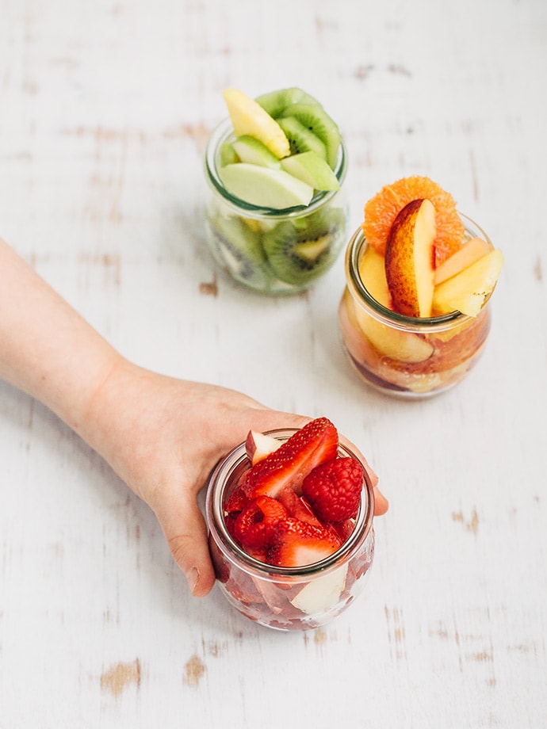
Physically, the jar with orange fruit @ (416,290) is about 4.3 inches in length.
A grasp on the jar with orange fruit @ (416,290) requires a jaw opening of about 2.8 inches.
A grasp on the orange segment requires a jaw opening of about 1.9 inches.
The jar with green fruit @ (276,192) measures 2.8 inches across.
The span of the peach slice @ (412,258) from edge to edge is 0.9 inches.
To grasp the jar with red fruit @ (279,581), the gripper must open about 3.2 inches.
For the jar with red fruit @ (279,581) versus the jar with green fruit @ (276,192), the deeper object is the jar with green fruit.
Physically, the jar with green fruit @ (276,192) is about 4.2 inches in length.
